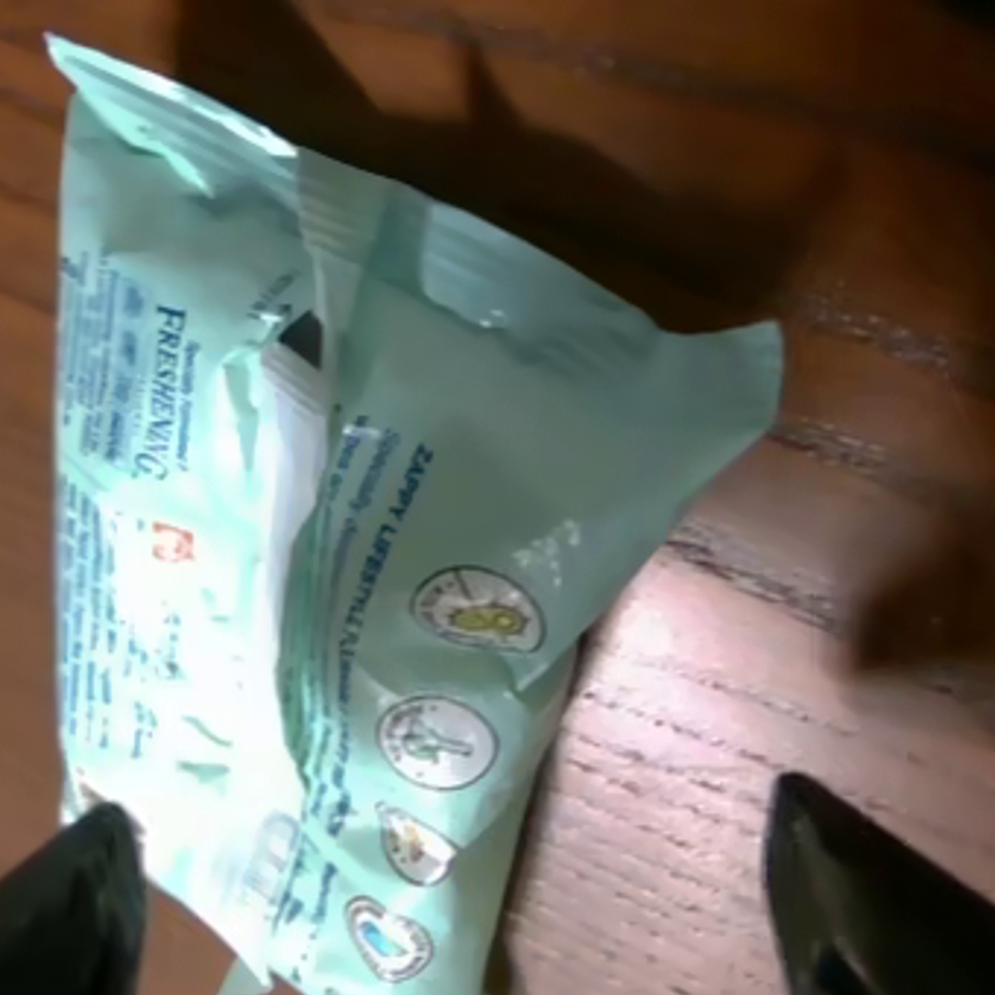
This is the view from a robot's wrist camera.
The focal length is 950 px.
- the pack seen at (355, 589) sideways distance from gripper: 7 mm left.
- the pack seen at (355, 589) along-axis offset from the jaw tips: 8 mm.
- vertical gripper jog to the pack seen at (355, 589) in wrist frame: 27 mm up.
